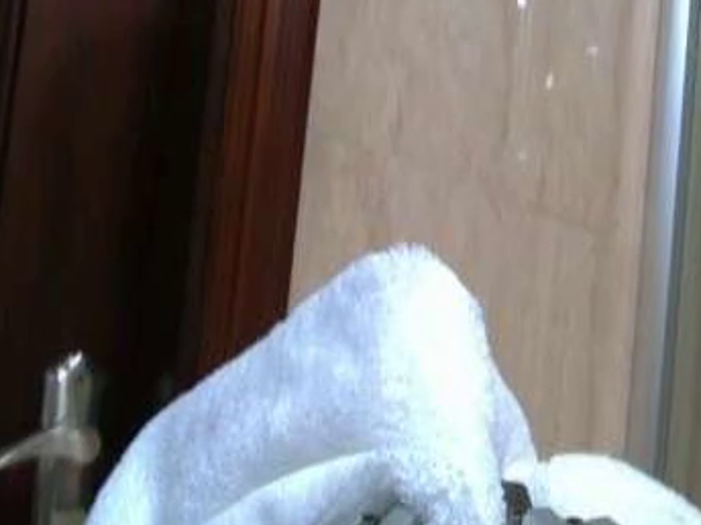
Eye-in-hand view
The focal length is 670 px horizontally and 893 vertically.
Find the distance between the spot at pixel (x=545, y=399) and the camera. Roughly 71.1 centimetres
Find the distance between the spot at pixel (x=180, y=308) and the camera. Roughly 54.3 centimetres
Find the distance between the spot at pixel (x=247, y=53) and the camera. Roughly 53.1 centimetres
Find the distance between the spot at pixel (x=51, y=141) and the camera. Roughly 55.9 centimetres
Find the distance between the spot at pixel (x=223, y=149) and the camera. Roughly 52.5 centimetres
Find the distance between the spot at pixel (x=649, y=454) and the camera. Roughly 76.5 centimetres
